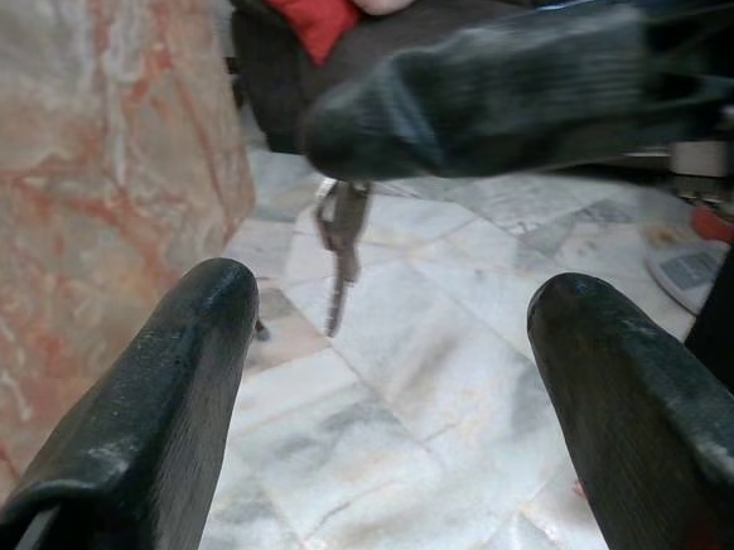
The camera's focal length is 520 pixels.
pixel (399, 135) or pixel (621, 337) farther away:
pixel (399, 135)
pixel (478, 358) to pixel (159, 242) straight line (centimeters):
66.8
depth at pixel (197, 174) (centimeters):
90.1
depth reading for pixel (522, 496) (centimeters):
85.7
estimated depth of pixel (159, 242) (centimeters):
81.5
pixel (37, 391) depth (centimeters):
61.0
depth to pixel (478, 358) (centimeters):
108.2
